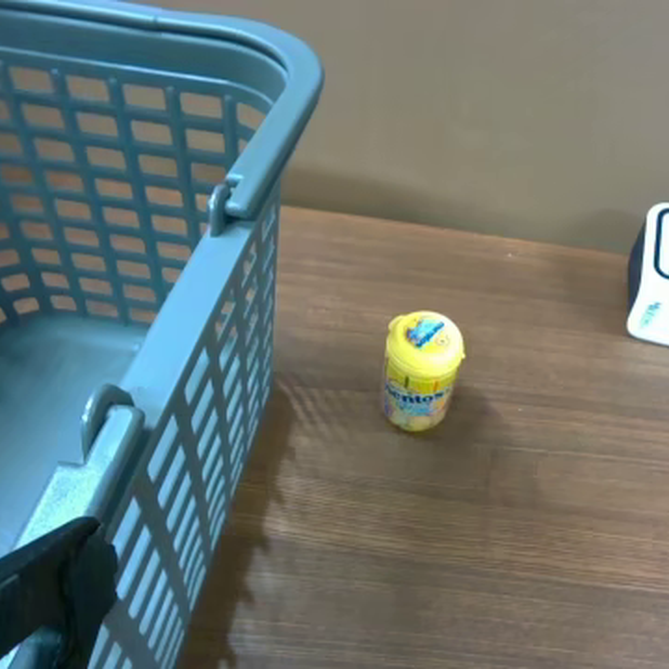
Operator: What's the can's width in meters?
Robot: 0.052m.
Operator: What's the camera's distance to the can in meters?
Robot: 0.436m.
Operator: how long the can in real life
(in meters)
Robot: 0.095m.
